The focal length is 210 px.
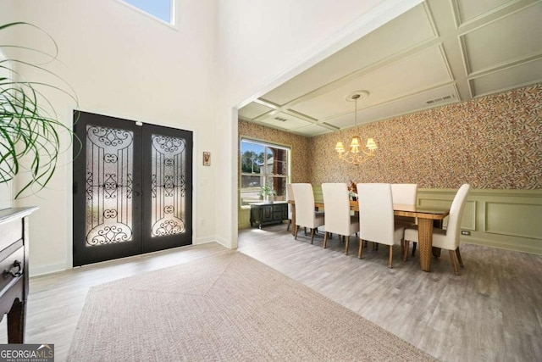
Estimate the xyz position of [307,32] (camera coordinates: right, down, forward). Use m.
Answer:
(0.41, -1.64, 2.33)

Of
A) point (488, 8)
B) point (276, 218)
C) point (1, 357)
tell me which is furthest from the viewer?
point (276, 218)

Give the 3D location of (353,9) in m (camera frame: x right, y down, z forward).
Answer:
(0.75, -1.55, 1.90)

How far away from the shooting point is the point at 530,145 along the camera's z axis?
10.9 ft

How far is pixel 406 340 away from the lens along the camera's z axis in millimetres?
1502

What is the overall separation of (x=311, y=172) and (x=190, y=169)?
4105 mm

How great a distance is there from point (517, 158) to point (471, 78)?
5.22 feet

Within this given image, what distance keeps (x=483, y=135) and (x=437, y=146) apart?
67cm

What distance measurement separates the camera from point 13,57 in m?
2.38

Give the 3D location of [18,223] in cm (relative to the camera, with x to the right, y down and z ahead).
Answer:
(-138, 23, 114)

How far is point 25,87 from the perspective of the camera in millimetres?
2502

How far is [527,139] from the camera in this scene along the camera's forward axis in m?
3.33

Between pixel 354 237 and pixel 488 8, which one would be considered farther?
pixel 354 237

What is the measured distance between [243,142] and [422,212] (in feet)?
12.8

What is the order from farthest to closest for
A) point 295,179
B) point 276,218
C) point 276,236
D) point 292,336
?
point 295,179 > point 276,218 > point 276,236 > point 292,336

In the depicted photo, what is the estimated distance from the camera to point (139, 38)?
3188 mm

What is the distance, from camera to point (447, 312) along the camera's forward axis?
1.80 metres

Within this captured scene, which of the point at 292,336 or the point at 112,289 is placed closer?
the point at 292,336

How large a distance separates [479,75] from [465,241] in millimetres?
2823

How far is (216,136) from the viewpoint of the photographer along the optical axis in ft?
12.8

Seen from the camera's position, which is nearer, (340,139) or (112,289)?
(112,289)

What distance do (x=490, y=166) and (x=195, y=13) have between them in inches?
232

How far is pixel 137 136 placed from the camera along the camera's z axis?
312 centimetres
